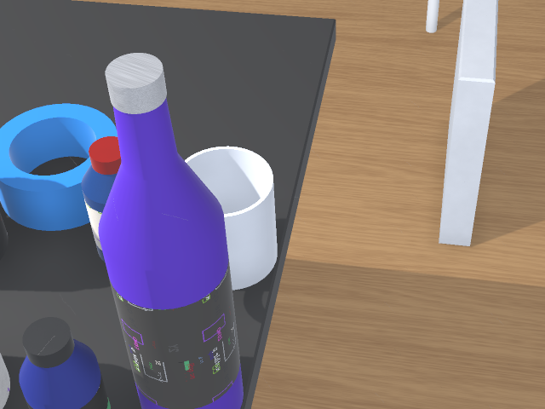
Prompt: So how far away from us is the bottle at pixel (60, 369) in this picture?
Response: 0.610 m

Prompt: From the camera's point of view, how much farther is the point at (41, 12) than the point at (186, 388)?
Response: 0.433 m

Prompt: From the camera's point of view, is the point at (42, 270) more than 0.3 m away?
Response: Yep

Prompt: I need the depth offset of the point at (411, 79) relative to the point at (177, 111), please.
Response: 1.412 m

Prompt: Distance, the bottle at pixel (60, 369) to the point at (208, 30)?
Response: 0.524 m

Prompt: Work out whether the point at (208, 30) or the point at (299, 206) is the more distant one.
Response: The point at (299, 206)

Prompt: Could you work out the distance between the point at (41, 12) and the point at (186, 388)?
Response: 0.583 m

